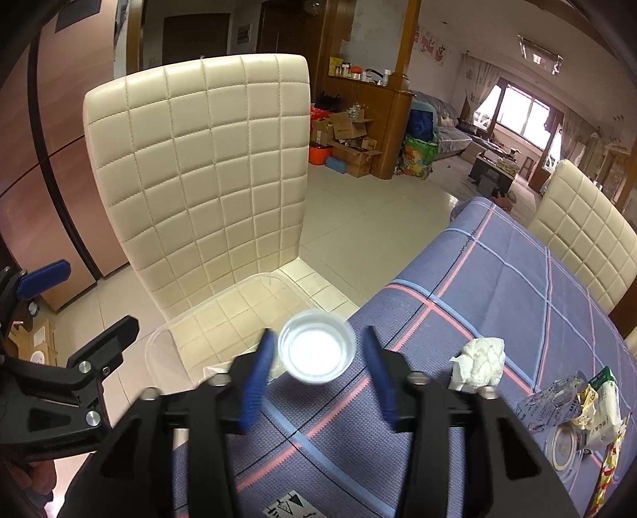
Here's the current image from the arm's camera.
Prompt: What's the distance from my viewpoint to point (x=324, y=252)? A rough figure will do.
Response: approximately 54 in

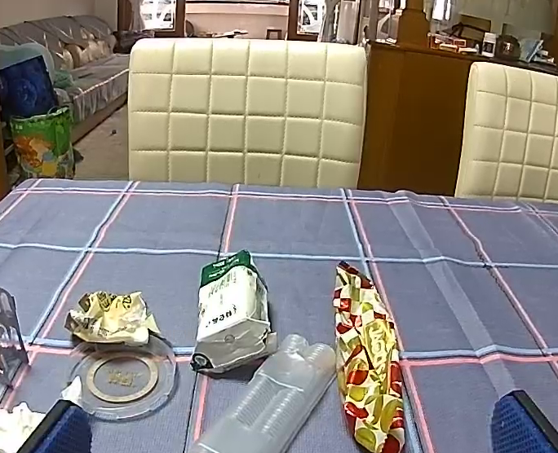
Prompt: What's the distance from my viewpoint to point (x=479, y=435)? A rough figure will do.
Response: approximately 13 in

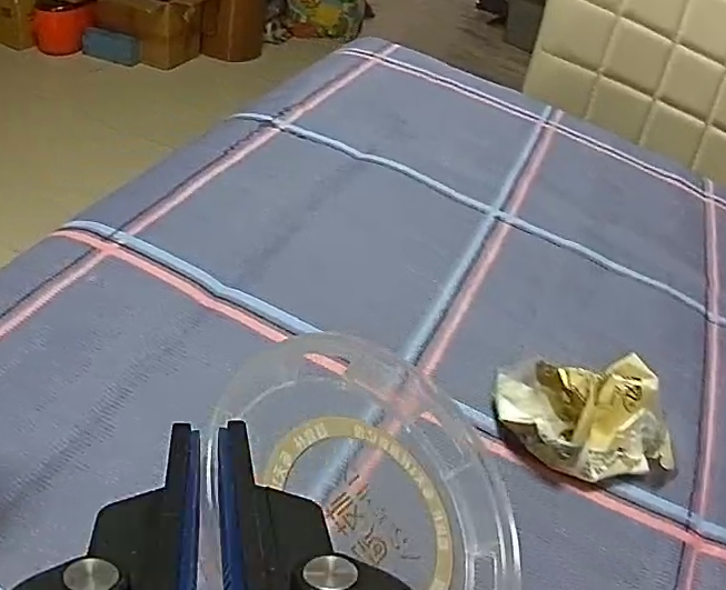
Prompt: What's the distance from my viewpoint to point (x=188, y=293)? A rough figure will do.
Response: approximately 12 in

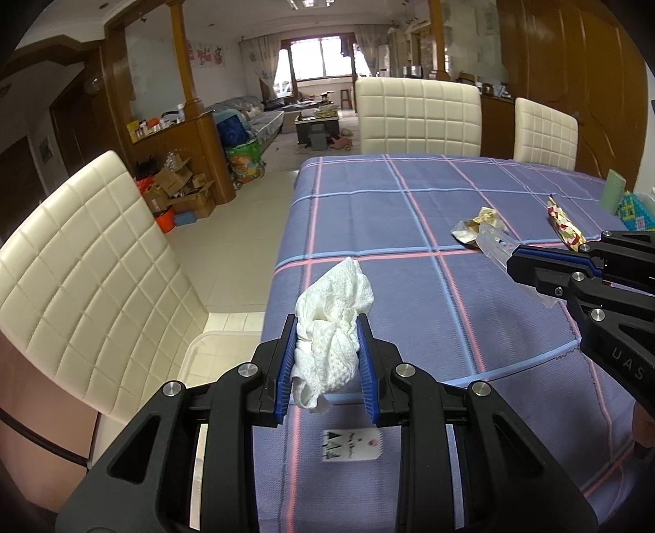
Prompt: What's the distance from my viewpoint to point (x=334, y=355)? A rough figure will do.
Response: approximately 4 in

